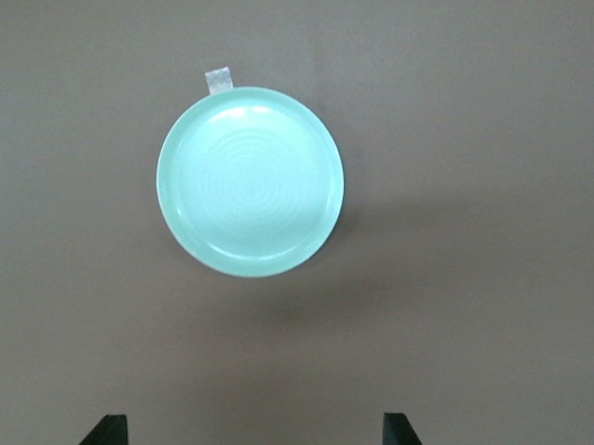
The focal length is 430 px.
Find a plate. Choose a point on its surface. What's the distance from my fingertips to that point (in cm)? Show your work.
Where the fingertips would meet: at (255, 423), depth ≈ 16.4 cm
Plate: at (250, 174), depth ≈ 43.6 cm
Forward = object depth - fingertip depth = 43.6 - 16.4 = 27.2 cm
Right of the fingertips ≈ -2.2 cm
Down from the fingertips ≈ -14.9 cm
Distance = √(forward² + right² + down²) = √(27.2² + (-2.2)² + (-14.9)²) = 31.1 cm
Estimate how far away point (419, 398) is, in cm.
49.6
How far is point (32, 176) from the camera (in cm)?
45.3
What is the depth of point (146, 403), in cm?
52.1
